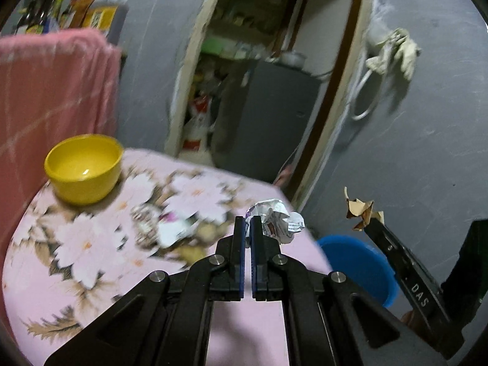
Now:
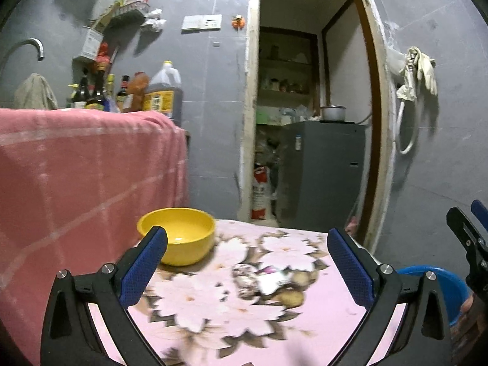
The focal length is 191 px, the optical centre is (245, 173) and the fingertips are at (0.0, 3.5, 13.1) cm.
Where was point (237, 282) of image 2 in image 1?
[137, 227]
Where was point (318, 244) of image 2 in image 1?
[236, 190]
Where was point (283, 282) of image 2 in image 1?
[184, 234]
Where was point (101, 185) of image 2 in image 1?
[8, 119]
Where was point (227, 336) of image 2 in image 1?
[118, 295]
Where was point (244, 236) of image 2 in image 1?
[155, 171]
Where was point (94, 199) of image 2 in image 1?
[0, 136]
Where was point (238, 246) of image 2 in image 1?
[145, 183]
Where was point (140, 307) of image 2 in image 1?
[42, 256]
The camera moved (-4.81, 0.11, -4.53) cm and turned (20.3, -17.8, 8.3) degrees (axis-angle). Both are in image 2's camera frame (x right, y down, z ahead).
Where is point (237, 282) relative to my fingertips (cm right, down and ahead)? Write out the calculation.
Match in image 1: (137, 227)
Lens distortion: too large to triangulate
Depth by eye ≈ 25.5 cm
Right of the camera ≈ -1.2 cm
Down from the camera ≈ 16.6 cm
Offset = (right, down, depth) − fingertips = (-1.2, 16.6, 25.5) − (0.0, 3.5, 13.1) = (-1.2, 13.1, 12.4) cm
Is that point where the fingertips would close? no
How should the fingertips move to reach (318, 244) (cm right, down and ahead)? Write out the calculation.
Match in image 1: (236, 190)
Lens distortion: too large to triangulate
Depth by eye ≈ 33.2 cm
Right of the camera ≈ 14.3 cm
Down from the camera ≈ 13.7 cm
Offset = (right, down, depth) − fingertips = (14.3, 13.7, 33.2) − (0.0, 3.5, 13.1) = (14.3, 10.2, 20.1) cm
Is that point where the fingertips would close? no
